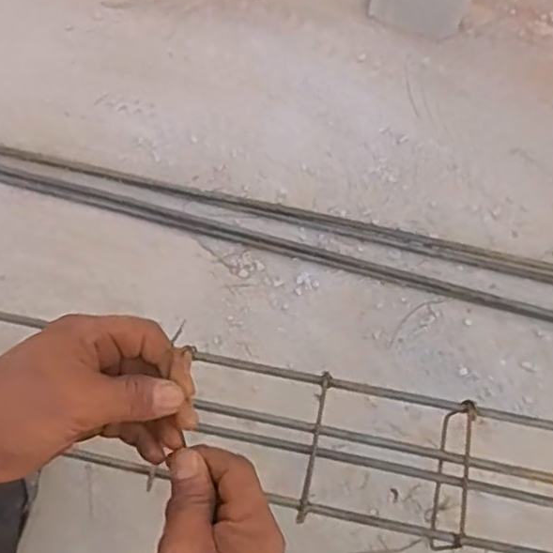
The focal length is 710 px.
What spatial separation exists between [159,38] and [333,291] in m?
0.48

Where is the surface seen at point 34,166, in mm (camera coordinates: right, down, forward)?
(-338, -152, 986)

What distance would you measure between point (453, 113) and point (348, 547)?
25.14 inches

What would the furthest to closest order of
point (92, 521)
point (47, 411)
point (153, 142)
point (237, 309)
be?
point (153, 142) → point (237, 309) → point (92, 521) → point (47, 411)

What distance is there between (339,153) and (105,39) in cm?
40.3

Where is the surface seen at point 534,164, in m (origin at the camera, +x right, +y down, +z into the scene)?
(0.364, -0.156, 1.054)

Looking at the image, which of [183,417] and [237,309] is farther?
[237,309]

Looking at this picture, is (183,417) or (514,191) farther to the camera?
(514,191)

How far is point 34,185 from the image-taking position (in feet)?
3.19

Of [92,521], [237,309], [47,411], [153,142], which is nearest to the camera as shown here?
[47,411]

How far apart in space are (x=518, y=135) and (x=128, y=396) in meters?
0.87

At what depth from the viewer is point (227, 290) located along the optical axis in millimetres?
926

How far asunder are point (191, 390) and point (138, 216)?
613 mm

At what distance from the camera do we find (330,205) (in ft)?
3.27

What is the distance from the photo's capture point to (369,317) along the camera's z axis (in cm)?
93.2

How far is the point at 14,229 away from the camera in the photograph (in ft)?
3.08

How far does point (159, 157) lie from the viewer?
1.02 metres

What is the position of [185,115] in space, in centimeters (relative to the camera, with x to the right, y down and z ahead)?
(-13.3, -23.0, 104.2)

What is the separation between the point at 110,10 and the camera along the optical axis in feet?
3.67

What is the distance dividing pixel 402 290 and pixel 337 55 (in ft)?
1.31

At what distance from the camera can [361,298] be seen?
0.94 metres

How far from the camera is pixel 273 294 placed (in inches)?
36.77
